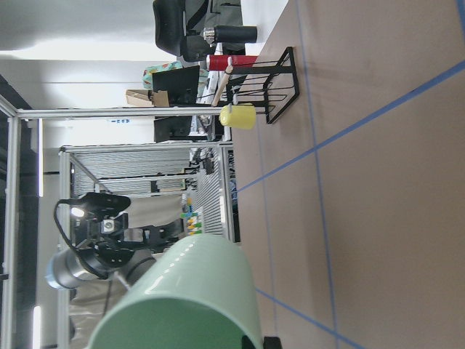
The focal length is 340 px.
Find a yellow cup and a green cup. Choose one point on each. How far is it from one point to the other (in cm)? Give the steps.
Yellow cup: pixel (240, 116), depth ~ 96.1 cm
Green cup: pixel (157, 310), depth ~ 20.3 cm
Difference across the image ~ 25.5 cm
Depth difference = 96.1 - 20.3 = 75.8 cm
Distance = sqrt(difference across the image**2 + depth difference**2) = sqrt(25.5**2 + 75.8**2) = 80.0 cm
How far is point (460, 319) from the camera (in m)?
0.40
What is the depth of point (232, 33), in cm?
143.8
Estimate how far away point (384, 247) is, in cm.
52.9
